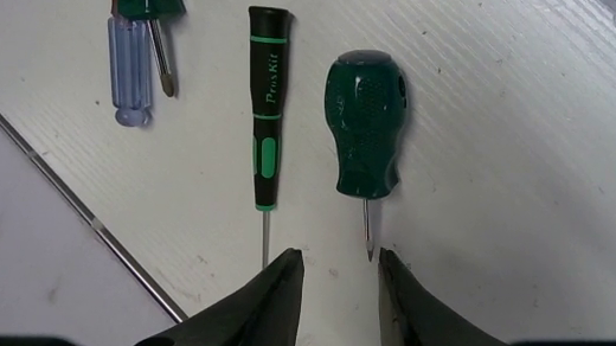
As seen in the frame, on which horizontal side of the black-green screwdriver located at <270, 23> are the fingertips?

right

Moving the black-green screwdriver located at <270, 23> horizontally to reach the stubby green screwdriver located at <365, 89>: right or left?

right

